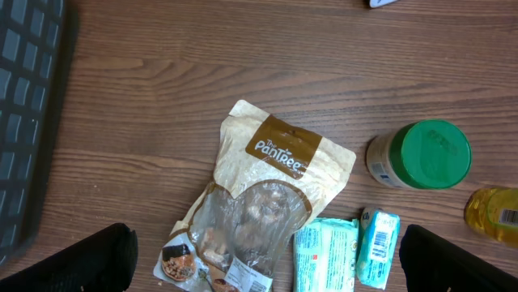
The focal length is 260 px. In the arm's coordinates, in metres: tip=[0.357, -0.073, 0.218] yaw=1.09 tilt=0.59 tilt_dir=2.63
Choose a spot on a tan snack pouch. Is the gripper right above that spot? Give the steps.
Tan snack pouch: at (267, 195)
Spot straight below the gripper: (254, 202)
Gap right in the picture: about 0.013 m
Gap up in the picture: about 0.008 m
Picture right, in the arm's axes = (cos(yaw), sin(yaw)) = (cos(1.09), sin(1.09)) = (0.462, 0.887)
Picture up, in the arm's axes = (-sin(yaw), cos(yaw)) = (-0.887, 0.462)
Move = gap right * picture right + gap up * picture up = 0.013 * (0.462, 0.887) + 0.008 * (-0.887, 0.462) = (-0.001, 0.015) m
Goal = tip + move = (0.357, -0.073) + (-0.001, 0.015) = (0.356, -0.058) m
Length of the move = sqrt((-0.001)^2 + 0.015^2) = 0.015 m
Lined up (within 0.02 m)? 0.015 < 0.02, so yes
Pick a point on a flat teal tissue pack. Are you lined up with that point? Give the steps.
Flat teal tissue pack: at (325, 255)
Spot straight below the gripper: (254, 202)
Gap right in the picture: about 0.077 m
Gap up in the picture: about -0.058 m
Picture right, in the arm's axes = (cos(yaw), sin(yaw)) = (cos(1.09), sin(1.09)) = (0.462, 0.887)
Picture up, in the arm's axes = (-sin(yaw), cos(yaw)) = (-0.887, 0.462)
Move = gap right * picture right + gap up * picture up = 0.077 * (0.462, 0.887) + (-0.058) * (-0.887, 0.462) = (0.087, 0.042) m
Goal = tip + move = (0.357, -0.073) + (0.087, 0.042) = (0.444, -0.031) m
Length of the move = sqrt(0.087^2 + 0.042^2) = 0.097 m
Lined up (within 0.02 m)? 0.097 >= 0.02, so no
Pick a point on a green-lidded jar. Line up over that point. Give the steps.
Green-lidded jar: at (421, 156)
Spot straight below the gripper: (254, 202)
Gap right in the picture: about 0.153 m
Gap up in the picture: about 0.046 m
Picture right, in the arm's axes = (cos(yaw), sin(yaw)) = (cos(1.09), sin(1.09)) = (0.462, 0.887)
Picture up, in the arm's axes = (-sin(yaw), cos(yaw)) = (-0.887, 0.462)
Move = gap right * picture right + gap up * picture up = 0.153 * (0.462, 0.887) + 0.046 * (-0.887, 0.462) = (0.030, 0.157) m
Goal = tip + move = (0.357, -0.073) + (0.030, 0.157) = (0.387, 0.084) m
Length of the move = sqrt(0.030^2 + 0.157^2) = 0.160 m
Lined up before moving (within 0.02 m)? 0.160 >= 0.02, so no
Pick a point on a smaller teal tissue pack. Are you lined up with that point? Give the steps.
Smaller teal tissue pack: at (379, 248)
Spot straight below the gripper: (254, 202)
Gap right in the picture: about 0.126 m
Gap up in the picture: about -0.046 m
Picture right, in the arm's axes = (cos(yaw), sin(yaw)) = (cos(1.09), sin(1.09)) = (0.462, 0.887)
Picture up, in the arm's axes = (-sin(yaw), cos(yaw)) = (-0.887, 0.462)
Move = gap right * picture right + gap up * picture up = 0.126 * (0.462, 0.887) + (-0.046) * (-0.887, 0.462) = (0.099, 0.091) m
Goal = tip + move = (0.357, -0.073) + (0.099, 0.091) = (0.456, 0.018) m
Length of the move = sqrt(0.099^2 + 0.091^2) = 0.134 m
Lined up (within 0.02 m)? 0.134 >= 0.02, so no
